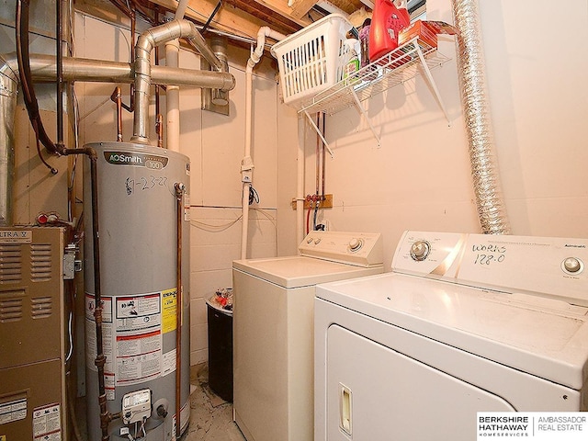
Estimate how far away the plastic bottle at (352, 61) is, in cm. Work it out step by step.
Edge pixels: (352, 38), (352, 78)
Actual size ≈ 22.5 cm
Size in pixels = 78 - 38 = 40 px
Focal length ≈ 270 px
Depth = focal length · actual size / size in pixels = 270 · 22.5 / 40 = 151.9 cm
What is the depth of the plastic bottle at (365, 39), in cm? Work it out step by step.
Edge pixels: (366, 18), (363, 66)
Actual size ≈ 25.5 cm
Size in pixels = √((366 - 363)² + (66 - 18)²) = 48 px
Depth = focal length · actual size / size in pixels = 270 · 25.5 / 48 = 143.4 cm
